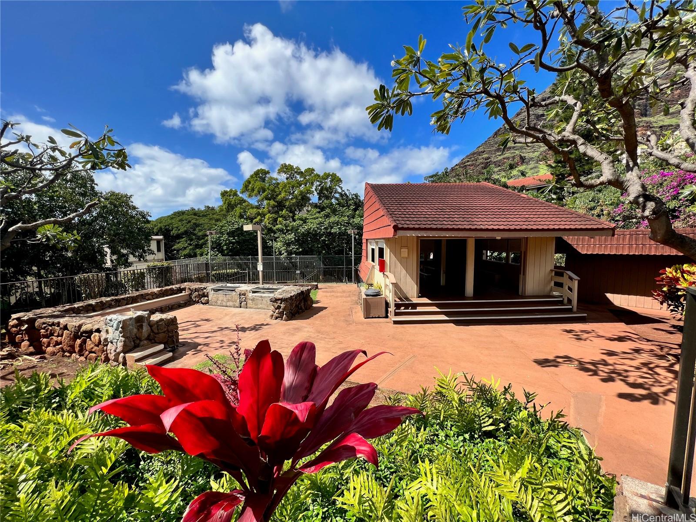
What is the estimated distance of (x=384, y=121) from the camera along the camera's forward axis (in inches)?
149

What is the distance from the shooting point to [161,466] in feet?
5.96

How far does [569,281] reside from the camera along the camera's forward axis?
334 inches

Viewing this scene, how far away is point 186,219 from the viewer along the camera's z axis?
3475 cm

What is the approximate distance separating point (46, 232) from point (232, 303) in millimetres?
6341

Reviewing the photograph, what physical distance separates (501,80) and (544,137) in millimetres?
1221

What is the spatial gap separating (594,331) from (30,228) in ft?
41.2

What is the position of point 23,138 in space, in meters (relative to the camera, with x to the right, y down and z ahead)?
(-5.62, -2.13, 4.70)

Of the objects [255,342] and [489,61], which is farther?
[255,342]

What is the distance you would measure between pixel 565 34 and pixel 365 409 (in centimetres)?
470

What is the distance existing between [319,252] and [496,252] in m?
11.1

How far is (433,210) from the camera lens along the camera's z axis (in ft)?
30.7

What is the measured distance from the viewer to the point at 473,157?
6594 centimetres

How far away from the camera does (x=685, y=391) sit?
1431mm

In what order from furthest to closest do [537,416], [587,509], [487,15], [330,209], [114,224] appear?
[330,209] > [114,224] > [487,15] > [537,416] > [587,509]

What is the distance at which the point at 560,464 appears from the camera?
1850 mm

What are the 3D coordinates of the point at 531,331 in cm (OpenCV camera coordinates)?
(469, 181, 694)

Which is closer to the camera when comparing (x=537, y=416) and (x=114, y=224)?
(x=537, y=416)

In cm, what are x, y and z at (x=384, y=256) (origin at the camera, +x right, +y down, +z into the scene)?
(138, -17, 1027)

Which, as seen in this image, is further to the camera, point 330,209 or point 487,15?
point 330,209

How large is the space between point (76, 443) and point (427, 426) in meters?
2.38

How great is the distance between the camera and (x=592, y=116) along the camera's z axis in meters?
5.36

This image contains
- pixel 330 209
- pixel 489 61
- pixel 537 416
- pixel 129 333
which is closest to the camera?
pixel 537 416
